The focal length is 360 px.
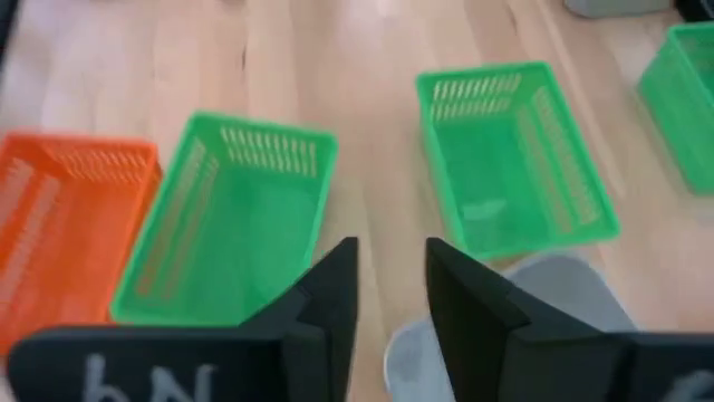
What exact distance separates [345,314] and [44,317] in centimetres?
29.9

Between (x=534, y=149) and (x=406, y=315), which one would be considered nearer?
(x=406, y=315)

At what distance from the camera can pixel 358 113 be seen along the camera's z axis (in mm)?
340

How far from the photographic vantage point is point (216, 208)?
0.301m

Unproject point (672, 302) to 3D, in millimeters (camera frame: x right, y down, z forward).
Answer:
(250, 79, 284)

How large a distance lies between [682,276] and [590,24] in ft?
0.905

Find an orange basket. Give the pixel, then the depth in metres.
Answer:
(61, 228), 0.288 metres

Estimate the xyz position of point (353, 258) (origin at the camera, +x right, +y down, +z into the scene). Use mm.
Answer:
(-1, 14, 91)

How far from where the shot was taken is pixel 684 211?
31.4 centimetres

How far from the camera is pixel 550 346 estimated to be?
0.048 meters

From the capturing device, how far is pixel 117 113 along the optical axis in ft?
1.089

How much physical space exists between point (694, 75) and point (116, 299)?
0.472 m

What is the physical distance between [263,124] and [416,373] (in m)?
0.209

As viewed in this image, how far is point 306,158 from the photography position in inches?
11.21

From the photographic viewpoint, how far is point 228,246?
0.949 feet

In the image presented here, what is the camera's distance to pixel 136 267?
226mm

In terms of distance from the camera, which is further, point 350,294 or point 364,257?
point 364,257

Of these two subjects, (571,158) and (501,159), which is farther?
(501,159)
